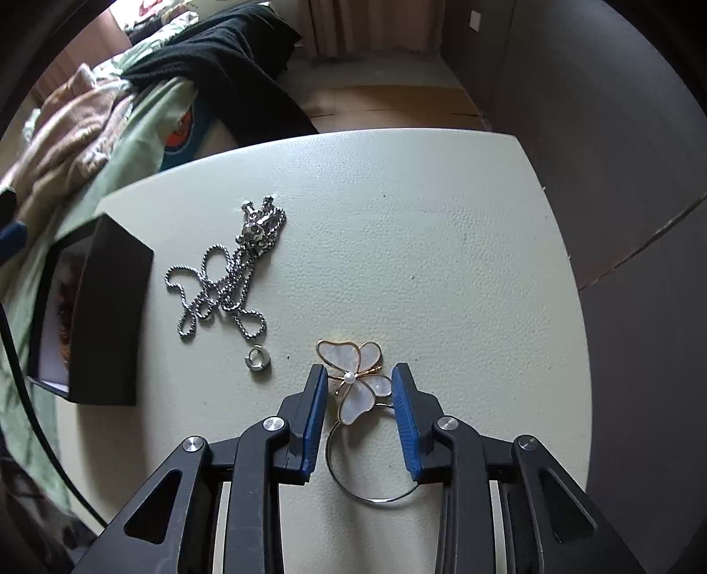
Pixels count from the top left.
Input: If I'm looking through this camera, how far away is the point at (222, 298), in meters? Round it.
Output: 0.14 meters.
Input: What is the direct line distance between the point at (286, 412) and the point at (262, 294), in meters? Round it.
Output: 0.07 meters
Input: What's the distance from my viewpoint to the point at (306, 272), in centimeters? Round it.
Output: The camera is 14 centimeters from the point at (306, 272).
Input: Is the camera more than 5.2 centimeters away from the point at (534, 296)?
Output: yes
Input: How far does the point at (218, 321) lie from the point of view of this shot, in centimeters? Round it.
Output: The camera is 14 centimeters from the point at (218, 321).
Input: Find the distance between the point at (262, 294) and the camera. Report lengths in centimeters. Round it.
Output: I'd say 14 centimeters.
